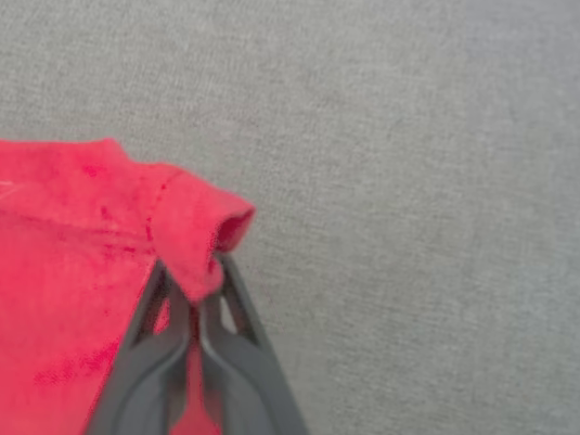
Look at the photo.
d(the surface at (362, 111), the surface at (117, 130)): 12 cm.
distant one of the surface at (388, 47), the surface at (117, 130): The surface at (388, 47).
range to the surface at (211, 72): 28 cm.
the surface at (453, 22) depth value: 31 cm.
